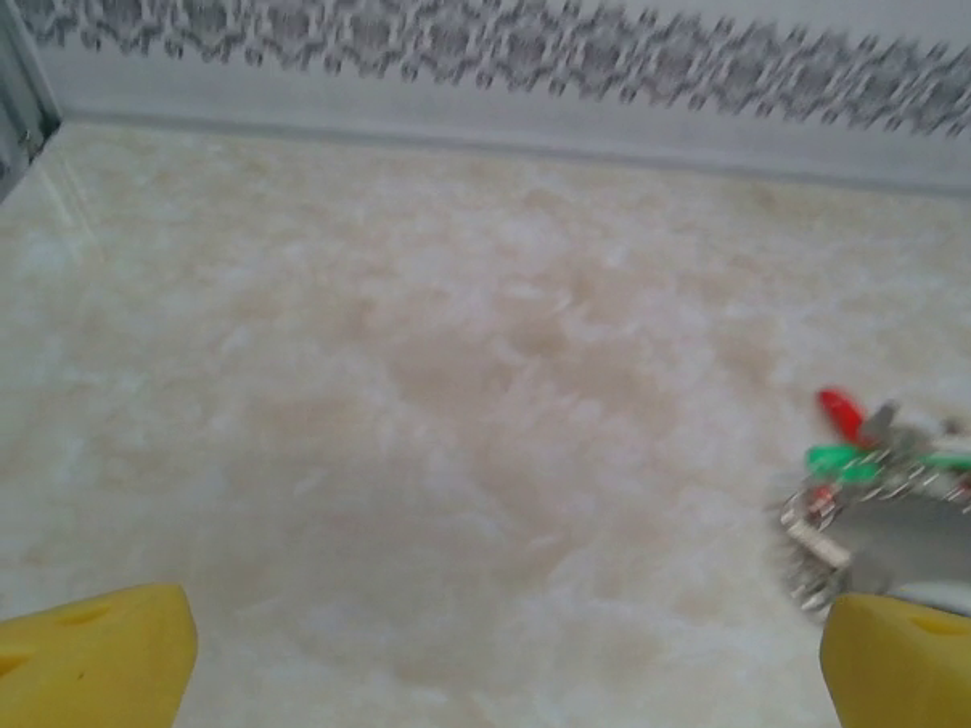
Prompt: How far does the red-tagged key seen at (838, 402) sit to either side of the jaws? [mm] Answer in JSON. Count right as positive.
Response: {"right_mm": 199}

Prompt: Advance the TCP 100 millimetres along its approach direction: would it remain short of the red-tagged key seen at (838, 402)? Answer in JSON.
Response: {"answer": true}

